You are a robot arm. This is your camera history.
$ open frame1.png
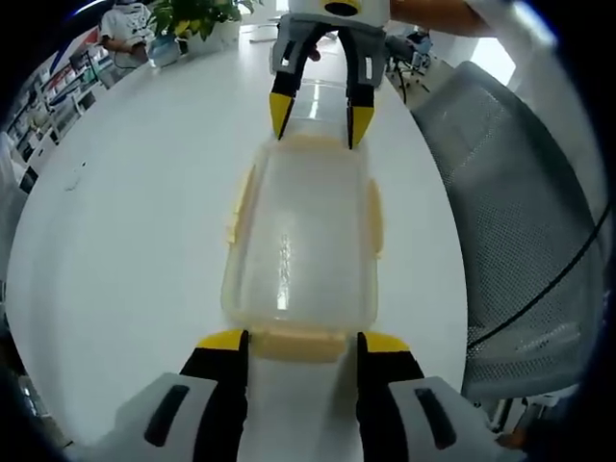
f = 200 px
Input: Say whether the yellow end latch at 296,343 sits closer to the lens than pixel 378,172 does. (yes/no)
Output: Yes
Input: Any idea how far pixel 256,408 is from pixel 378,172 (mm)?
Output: 238 millimetres
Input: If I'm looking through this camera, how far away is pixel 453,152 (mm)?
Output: 224 millimetres
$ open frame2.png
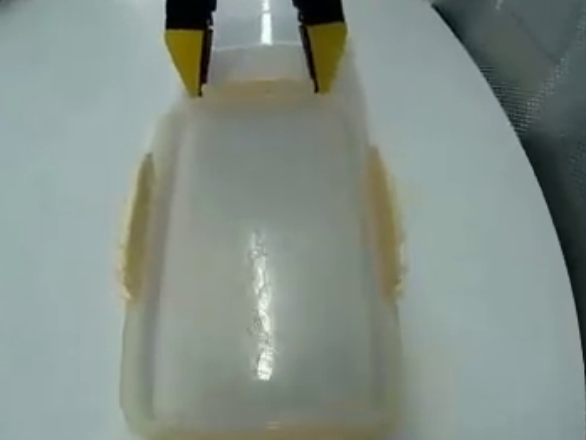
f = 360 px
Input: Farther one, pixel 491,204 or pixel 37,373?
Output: Pixel 491,204
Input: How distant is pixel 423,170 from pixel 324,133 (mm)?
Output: 55 millimetres
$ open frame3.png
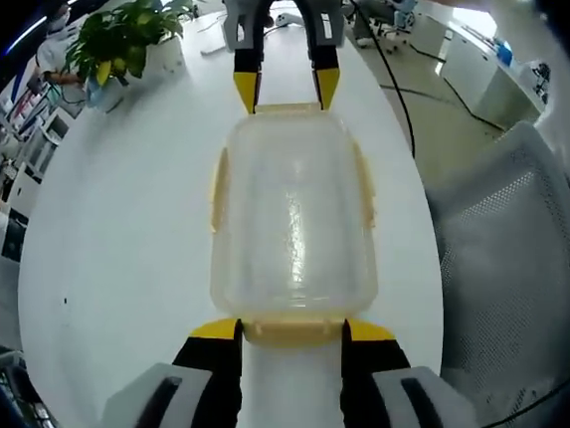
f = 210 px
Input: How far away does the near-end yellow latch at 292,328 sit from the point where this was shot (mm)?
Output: 106 millimetres
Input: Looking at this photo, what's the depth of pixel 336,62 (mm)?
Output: 141 millimetres
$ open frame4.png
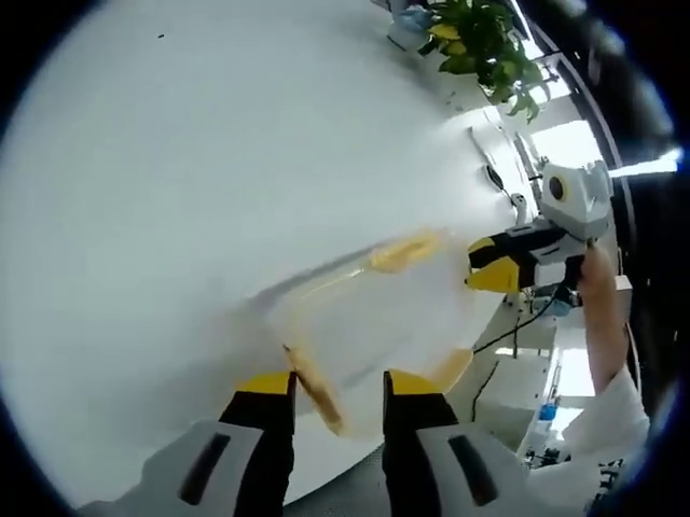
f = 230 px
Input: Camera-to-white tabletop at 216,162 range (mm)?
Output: 150 millimetres
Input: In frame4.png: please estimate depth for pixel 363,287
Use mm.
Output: 214 millimetres
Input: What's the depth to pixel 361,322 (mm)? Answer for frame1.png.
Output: 134 millimetres
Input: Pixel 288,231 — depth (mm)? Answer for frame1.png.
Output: 159 millimetres
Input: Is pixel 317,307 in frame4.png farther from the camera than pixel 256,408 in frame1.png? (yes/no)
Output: Yes
